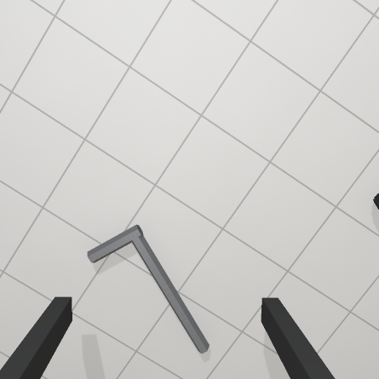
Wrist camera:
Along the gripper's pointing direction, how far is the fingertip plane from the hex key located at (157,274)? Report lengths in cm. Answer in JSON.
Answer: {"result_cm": 1.3}
